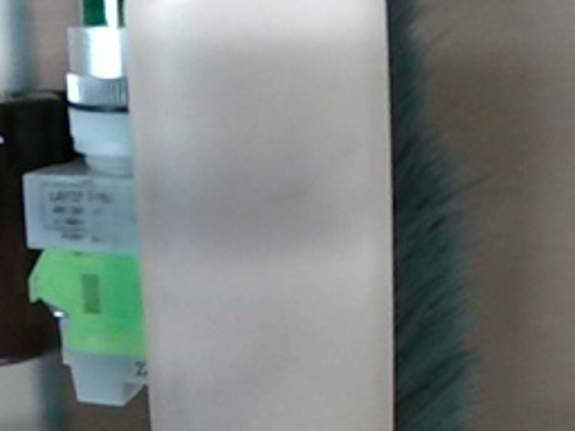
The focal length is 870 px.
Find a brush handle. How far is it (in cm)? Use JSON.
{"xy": [257, 34], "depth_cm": 12.4}
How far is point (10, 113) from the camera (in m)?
0.16
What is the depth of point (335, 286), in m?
0.13
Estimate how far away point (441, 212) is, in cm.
17.1
